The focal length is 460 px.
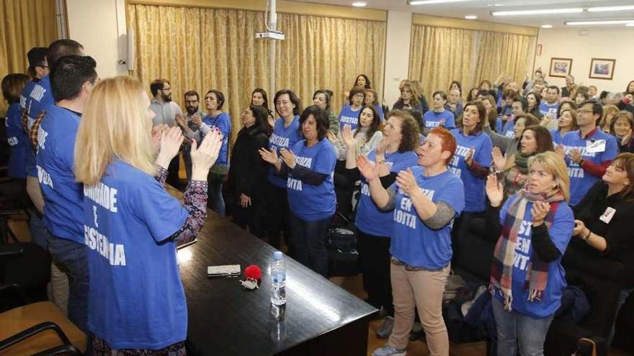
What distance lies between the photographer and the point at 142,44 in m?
6.21

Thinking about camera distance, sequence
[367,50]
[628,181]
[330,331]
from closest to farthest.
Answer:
[330,331] < [628,181] < [367,50]

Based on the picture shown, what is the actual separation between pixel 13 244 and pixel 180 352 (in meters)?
1.51

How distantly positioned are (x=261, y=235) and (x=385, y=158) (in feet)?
5.83

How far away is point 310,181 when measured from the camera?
3.22 metres

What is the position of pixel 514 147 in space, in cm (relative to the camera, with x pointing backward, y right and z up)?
(-430, 186, 29)

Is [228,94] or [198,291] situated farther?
[228,94]

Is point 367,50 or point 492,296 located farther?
point 367,50

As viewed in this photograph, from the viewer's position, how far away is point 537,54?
12.0 m

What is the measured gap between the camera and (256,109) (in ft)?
13.1

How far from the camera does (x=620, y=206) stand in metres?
2.61

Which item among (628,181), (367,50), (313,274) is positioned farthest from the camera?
(367,50)

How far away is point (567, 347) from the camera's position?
2.50 metres

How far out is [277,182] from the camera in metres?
3.91

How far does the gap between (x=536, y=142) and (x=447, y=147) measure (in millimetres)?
1421

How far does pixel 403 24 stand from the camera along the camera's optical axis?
347 inches

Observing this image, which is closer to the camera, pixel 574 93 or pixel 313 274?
pixel 313 274

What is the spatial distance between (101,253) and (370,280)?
204 cm

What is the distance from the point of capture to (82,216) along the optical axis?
2016 millimetres

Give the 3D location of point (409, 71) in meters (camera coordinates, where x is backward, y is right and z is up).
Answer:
(-9.27, 1.88, 2.17)

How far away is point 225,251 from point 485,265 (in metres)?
1.84

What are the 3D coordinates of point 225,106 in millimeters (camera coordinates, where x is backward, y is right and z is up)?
(-7117, -1424, 1126)

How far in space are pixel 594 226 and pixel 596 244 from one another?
0.67 feet
